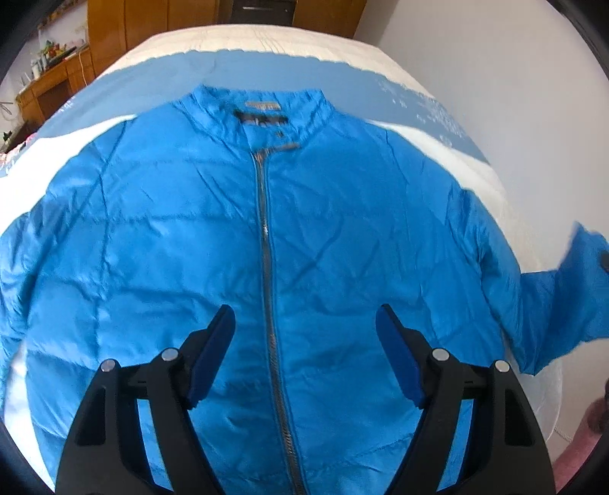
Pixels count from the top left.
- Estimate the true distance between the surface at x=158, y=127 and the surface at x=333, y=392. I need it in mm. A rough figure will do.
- Around 275 millimeters, point to point.
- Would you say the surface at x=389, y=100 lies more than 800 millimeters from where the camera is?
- Nope
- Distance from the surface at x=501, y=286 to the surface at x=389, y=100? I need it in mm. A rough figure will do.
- Roughly 389 millimeters in a straight line.
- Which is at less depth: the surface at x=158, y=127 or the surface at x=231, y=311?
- The surface at x=231, y=311, by the look of it.
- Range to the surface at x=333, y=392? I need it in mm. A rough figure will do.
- It's roughly 127 millimeters from the lens.
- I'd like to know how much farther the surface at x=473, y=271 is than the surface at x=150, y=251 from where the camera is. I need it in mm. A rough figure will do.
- Around 62 millimeters, I think.
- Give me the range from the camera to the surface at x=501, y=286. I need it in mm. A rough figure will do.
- Estimated at 169 millimeters.
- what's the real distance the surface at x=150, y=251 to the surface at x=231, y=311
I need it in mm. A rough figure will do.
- I get 82 millimeters.
